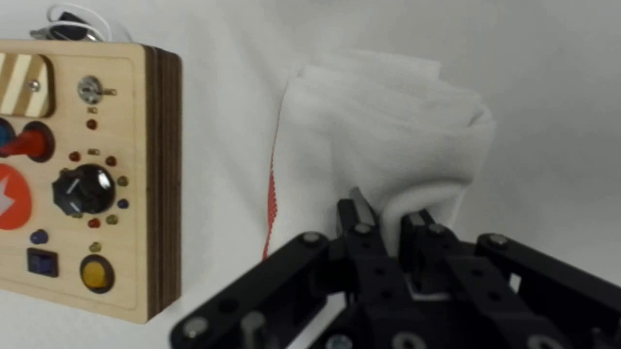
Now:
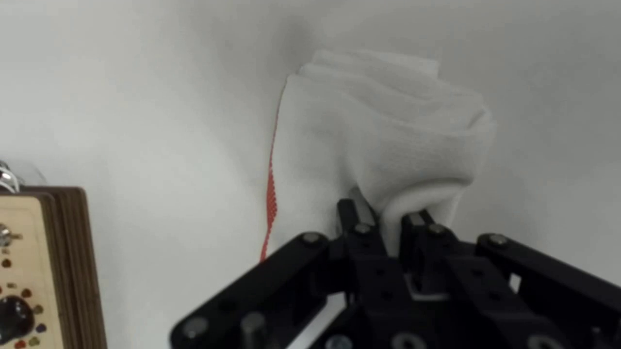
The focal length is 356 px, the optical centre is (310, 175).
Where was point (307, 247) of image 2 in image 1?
on the gripper
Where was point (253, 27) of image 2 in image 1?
out of view
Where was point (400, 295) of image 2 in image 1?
on the gripper
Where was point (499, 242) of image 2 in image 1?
on the gripper
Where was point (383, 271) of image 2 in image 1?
on the gripper
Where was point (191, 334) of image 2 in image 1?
on the gripper
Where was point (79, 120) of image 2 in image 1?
out of view
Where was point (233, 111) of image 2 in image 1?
out of view
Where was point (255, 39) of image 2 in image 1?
out of view
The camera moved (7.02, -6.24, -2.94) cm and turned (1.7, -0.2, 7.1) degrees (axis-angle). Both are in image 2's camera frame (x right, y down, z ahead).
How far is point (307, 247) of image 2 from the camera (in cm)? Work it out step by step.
Match in image 1: it moves with the camera, so can't triangulate
Depth ≈ 11.6 cm
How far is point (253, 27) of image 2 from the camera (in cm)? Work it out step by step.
Match in image 1: out of view, so can't triangulate
Depth ≈ 18.9 cm
